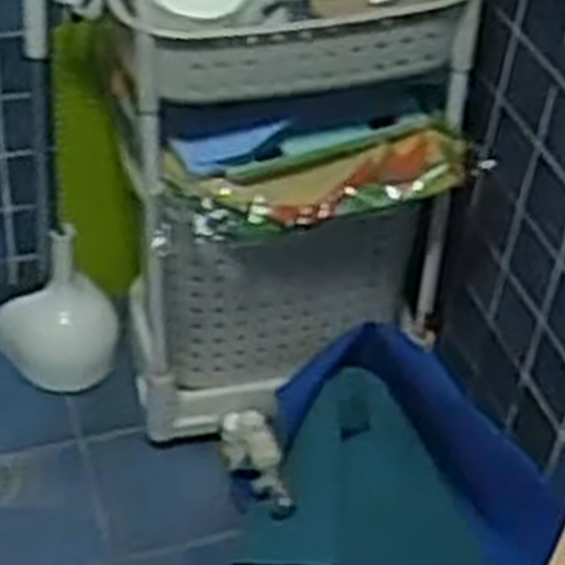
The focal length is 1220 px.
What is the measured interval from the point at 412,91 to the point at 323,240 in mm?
242

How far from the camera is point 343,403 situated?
1.64 meters

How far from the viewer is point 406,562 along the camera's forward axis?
156.4 centimetres

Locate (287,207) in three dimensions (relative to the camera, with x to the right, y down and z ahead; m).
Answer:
(0.006, -0.088, 1.430)

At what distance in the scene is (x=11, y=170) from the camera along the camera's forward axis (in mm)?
1717

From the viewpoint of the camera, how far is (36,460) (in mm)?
1701

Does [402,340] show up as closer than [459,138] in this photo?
No

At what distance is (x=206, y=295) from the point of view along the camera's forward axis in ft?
5.21

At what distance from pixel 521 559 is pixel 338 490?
239 millimetres

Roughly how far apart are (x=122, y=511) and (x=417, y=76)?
2.316 ft

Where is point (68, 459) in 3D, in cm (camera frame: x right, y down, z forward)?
(-29.6, 24.4, 170.5)

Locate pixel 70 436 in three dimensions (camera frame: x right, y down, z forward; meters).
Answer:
(-0.300, 0.216, 1.733)

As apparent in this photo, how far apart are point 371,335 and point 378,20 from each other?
51.5cm

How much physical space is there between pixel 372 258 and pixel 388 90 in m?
0.29

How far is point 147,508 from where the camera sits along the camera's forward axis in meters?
1.67

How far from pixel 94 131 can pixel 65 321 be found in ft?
1.00

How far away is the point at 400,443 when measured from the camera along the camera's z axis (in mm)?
1621

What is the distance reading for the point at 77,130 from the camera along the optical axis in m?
1.62

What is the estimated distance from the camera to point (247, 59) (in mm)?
1293
